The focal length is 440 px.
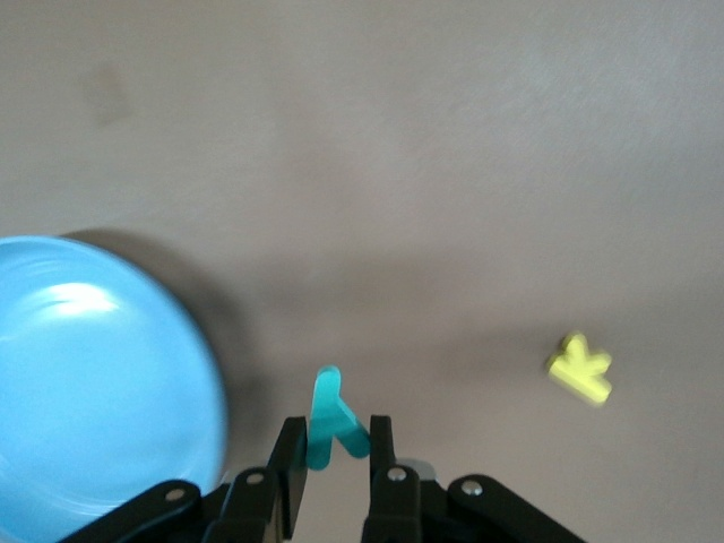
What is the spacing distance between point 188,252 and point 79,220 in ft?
0.223

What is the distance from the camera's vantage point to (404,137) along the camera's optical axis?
22.0 cm

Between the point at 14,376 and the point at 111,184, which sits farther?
the point at 14,376

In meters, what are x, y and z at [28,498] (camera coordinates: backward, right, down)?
(-0.279, -0.216, 0.142)

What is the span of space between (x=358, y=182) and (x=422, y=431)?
0.143 metres

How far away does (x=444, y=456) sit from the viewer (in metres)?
0.249

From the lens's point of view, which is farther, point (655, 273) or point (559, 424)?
point (559, 424)

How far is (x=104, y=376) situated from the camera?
0.856 ft

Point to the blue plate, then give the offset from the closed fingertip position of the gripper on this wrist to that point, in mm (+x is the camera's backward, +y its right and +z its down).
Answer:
[92, 385], offset (-99, -155, 4)

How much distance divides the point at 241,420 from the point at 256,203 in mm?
128

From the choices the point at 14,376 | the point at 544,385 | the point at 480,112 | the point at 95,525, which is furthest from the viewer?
the point at 14,376

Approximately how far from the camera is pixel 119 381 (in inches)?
10.24

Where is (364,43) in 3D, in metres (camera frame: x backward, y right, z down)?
(-0.214, 0.000, -0.115)

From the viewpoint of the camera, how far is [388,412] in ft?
0.815

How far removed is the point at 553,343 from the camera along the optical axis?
0.754 ft

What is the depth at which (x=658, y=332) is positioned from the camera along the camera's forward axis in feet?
0.728

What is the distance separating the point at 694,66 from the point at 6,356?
0.404 metres

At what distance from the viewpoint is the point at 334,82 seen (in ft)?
0.720
